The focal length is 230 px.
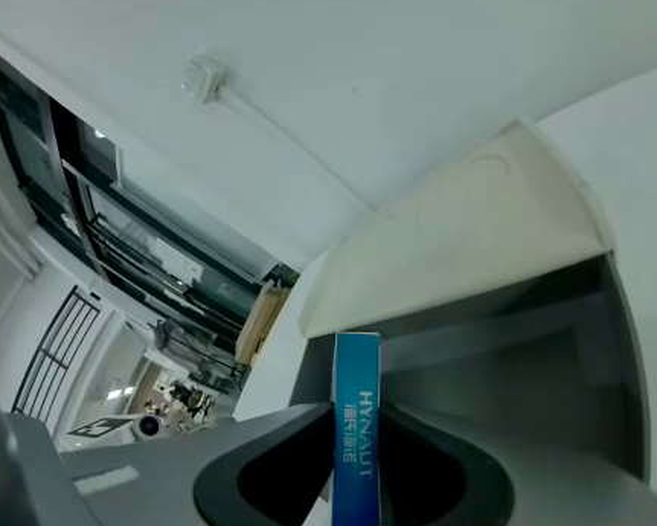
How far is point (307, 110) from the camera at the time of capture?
17.50 inches

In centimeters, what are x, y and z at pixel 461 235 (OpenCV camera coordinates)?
(8.1, -1.8, 12.8)

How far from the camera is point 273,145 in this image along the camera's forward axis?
0.524 m

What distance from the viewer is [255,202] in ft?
2.180

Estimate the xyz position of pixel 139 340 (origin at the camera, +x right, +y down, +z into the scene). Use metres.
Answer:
(-4.255, 1.595, 4.199)

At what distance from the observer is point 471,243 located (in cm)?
11.7

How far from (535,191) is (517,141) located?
6.4 cm

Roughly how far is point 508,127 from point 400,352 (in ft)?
0.698

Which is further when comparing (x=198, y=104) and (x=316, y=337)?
(x=198, y=104)

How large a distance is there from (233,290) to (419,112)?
6.125 ft

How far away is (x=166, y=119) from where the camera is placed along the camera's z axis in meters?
0.524

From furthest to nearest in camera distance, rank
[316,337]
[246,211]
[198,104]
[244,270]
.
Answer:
[244,270], [246,211], [198,104], [316,337]

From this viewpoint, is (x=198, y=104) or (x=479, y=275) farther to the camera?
(x=198, y=104)

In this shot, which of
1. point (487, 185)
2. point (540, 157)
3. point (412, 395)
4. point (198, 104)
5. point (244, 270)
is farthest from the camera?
point (244, 270)

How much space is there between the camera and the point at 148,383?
14.723 feet

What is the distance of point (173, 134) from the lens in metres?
0.556

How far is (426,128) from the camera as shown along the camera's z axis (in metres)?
0.398

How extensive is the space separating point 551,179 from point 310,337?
0.224 metres

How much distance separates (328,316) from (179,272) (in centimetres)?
225.1

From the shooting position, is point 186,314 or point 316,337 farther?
point 186,314

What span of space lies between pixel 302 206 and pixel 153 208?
4.806 ft

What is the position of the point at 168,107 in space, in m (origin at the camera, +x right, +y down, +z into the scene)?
(-0.426, -0.419, 0.496)

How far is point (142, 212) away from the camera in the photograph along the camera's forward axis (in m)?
1.450
